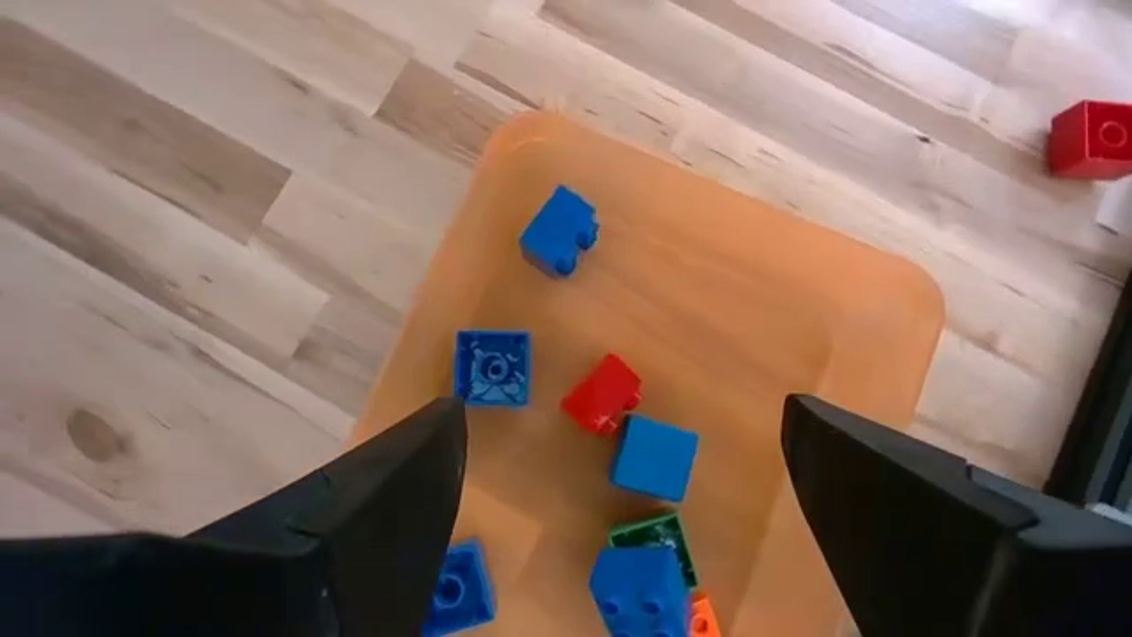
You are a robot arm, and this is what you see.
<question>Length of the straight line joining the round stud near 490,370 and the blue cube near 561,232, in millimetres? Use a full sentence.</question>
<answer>The real-world distance between the round stud near 490,370 and the blue cube near 561,232 is approximately 67 millimetres.</answer>
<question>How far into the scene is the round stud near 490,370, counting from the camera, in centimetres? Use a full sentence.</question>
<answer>The round stud near 490,370 lies at roughly 24 centimetres from the camera.</answer>
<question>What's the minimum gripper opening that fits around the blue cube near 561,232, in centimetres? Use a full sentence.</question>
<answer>Side to side, the width of the blue cube near 561,232 is about 3 centimetres.</answer>
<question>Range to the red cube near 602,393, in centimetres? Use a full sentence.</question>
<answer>In camera coordinates, the red cube near 602,393 has a depth of 24 centimetres.</answer>
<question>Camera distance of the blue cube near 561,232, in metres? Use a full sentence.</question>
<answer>The distance between the lens and the blue cube near 561,232 is 0.25 metres.</answer>
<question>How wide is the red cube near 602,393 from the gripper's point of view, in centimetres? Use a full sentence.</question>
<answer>A grasp on the red cube near 602,393 requires a jaw opening of about 2 centimetres.</answer>
